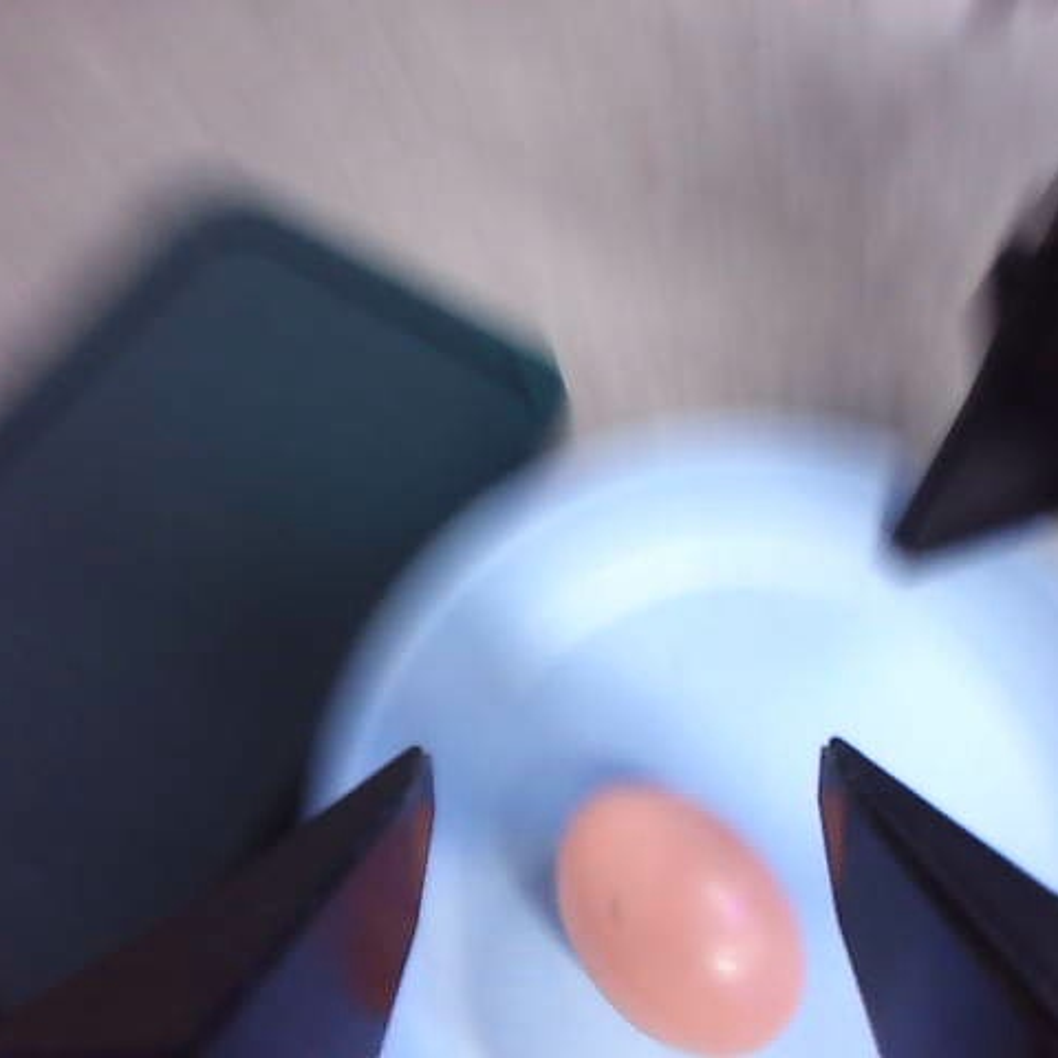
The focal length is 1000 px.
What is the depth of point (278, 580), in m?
0.29
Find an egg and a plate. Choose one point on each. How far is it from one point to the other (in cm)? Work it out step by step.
Egg: pixel (679, 920), depth ~ 20.9 cm
Plate: pixel (679, 607), depth ~ 28.1 cm
Difference in the image plane ~ 5.9 cm
Depth difference = 28.1 - 20.9 = 7.2 cm
Distance = sqrt(difference in the image plane**2 + depth difference**2) = sqrt(5.9**2 + 7.2**2) = 9.3 cm
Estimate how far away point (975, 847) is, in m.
0.10
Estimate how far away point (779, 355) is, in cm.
32.6
